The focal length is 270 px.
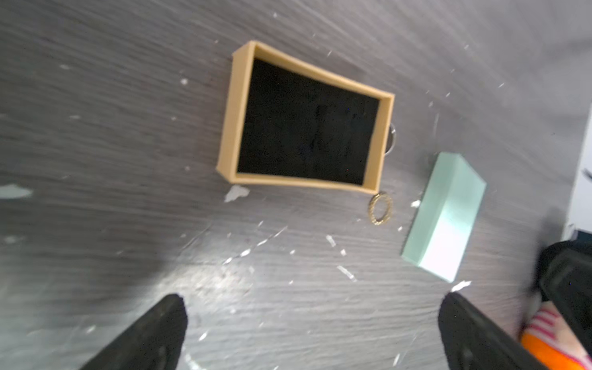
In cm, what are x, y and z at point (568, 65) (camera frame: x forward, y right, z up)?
(31.9, 35.6, 14.6)

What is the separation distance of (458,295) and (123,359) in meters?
0.099

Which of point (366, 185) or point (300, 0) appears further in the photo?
point (366, 185)

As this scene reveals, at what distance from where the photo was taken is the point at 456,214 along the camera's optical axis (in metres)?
0.198

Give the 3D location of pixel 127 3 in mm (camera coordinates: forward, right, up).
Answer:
(91, -59, 60)

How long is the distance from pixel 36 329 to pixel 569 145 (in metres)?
0.571

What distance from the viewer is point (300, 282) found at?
0.509ft

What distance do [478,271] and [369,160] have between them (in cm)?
21.6

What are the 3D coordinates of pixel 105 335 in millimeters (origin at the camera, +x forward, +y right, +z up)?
(111, -72, -53)

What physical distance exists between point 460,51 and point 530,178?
8.21 inches

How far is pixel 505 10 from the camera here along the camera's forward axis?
218 millimetres

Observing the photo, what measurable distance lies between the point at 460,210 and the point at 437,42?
11.8cm

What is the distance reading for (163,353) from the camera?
0.300 ft

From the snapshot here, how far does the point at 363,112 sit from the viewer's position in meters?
0.138

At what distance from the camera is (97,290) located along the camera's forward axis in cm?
10.7

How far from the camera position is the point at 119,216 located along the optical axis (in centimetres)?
10.5

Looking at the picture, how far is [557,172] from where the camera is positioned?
0.358 m

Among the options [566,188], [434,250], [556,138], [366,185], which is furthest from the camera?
[566,188]

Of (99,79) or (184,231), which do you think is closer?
(99,79)

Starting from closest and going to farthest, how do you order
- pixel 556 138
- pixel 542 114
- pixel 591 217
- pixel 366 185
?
1. pixel 366 185
2. pixel 542 114
3. pixel 556 138
4. pixel 591 217

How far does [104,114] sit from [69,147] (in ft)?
0.048

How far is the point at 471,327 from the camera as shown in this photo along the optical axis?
0.261ft

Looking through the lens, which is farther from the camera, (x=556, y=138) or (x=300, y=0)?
(x=556, y=138)
